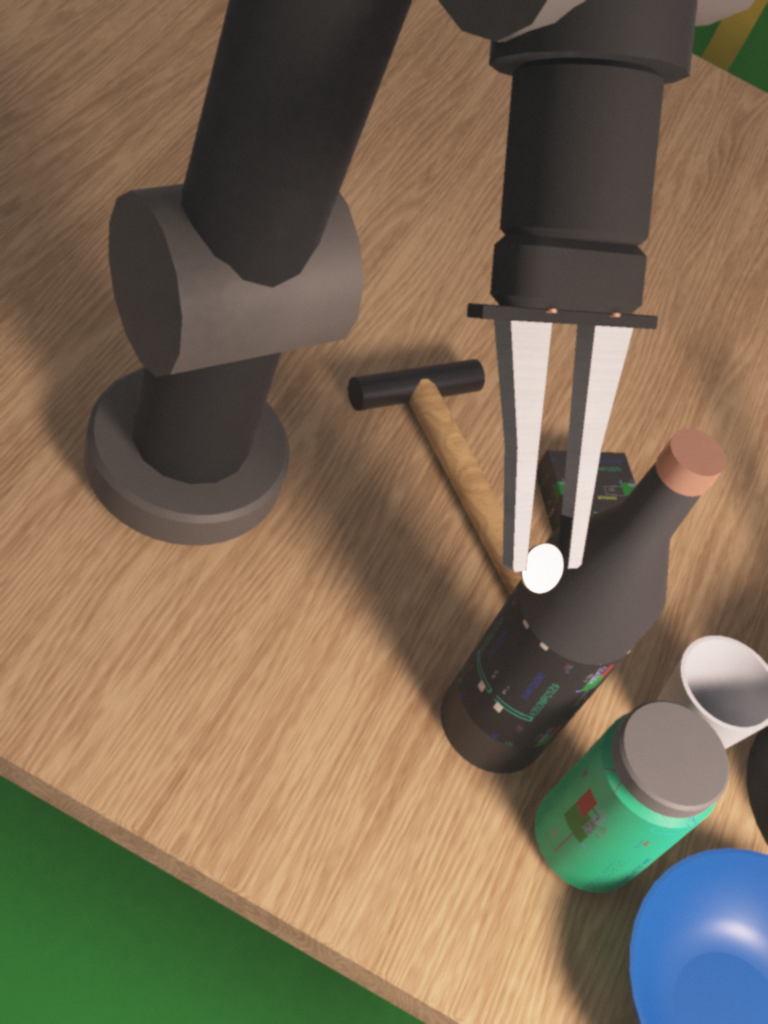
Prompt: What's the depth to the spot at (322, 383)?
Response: 101.4 centimetres

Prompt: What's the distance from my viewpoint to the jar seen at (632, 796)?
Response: 73.6 centimetres

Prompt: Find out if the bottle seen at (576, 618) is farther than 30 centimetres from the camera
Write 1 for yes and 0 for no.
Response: 1

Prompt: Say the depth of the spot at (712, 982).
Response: 80.7 centimetres

